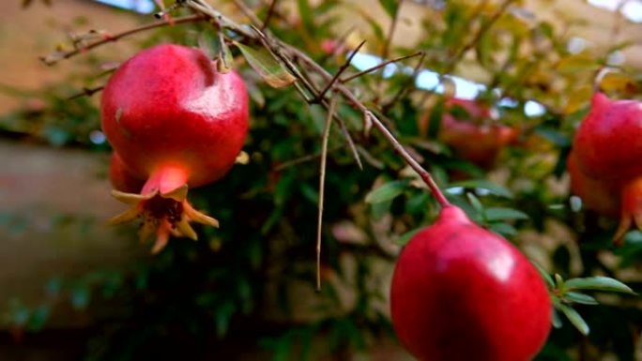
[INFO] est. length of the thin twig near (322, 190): 8 centimeters
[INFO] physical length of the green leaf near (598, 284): 3 centimeters
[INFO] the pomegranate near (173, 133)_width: 5 centimeters
